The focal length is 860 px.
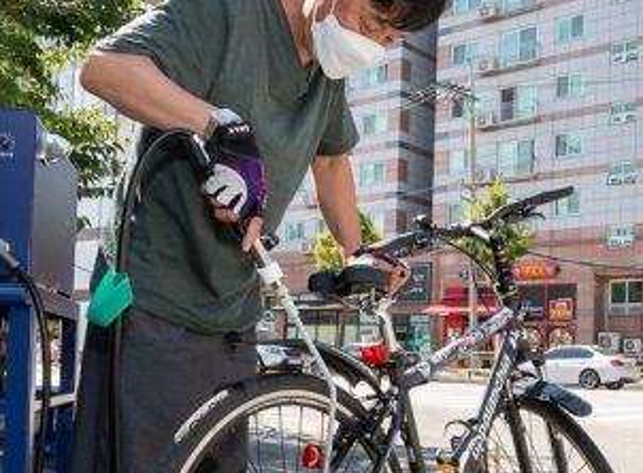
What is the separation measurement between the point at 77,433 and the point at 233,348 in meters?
0.42

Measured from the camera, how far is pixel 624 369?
23.1 metres

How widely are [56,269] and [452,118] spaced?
36.8 metres

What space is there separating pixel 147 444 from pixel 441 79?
38510 millimetres

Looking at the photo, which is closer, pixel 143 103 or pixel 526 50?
pixel 143 103

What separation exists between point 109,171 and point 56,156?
22.7 feet

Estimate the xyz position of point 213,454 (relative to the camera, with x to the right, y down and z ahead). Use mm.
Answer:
(-231, 476, 1850)

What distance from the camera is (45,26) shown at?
7322 millimetres

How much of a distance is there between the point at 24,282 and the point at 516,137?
34.9m

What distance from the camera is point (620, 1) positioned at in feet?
108

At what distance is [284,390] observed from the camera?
186 centimetres

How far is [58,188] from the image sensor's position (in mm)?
2442

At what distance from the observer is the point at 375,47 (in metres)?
2.20

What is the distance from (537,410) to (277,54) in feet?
4.57

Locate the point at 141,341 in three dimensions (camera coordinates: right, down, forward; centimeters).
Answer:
(-41, 25, 200)

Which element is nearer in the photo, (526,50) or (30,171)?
(30,171)

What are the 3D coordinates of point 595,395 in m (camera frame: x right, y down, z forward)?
(6.29, 3.65, 19.06)

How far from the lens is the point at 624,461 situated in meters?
7.25

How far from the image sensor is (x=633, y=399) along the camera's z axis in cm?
1700

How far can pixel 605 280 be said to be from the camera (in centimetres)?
3244

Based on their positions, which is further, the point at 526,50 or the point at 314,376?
the point at 526,50
